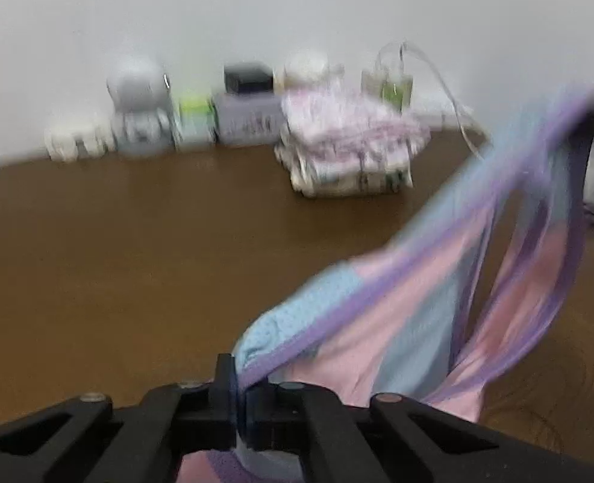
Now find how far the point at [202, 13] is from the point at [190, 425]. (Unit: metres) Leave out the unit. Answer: 0.624
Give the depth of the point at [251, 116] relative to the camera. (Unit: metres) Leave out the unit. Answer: 0.622
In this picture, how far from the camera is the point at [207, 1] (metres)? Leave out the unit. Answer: 0.575
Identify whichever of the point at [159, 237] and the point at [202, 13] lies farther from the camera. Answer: point at [202, 13]
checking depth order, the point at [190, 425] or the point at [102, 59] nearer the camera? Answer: point at [190, 425]
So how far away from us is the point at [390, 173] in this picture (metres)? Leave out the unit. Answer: 0.506
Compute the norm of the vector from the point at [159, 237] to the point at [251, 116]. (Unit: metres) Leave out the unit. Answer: 0.260
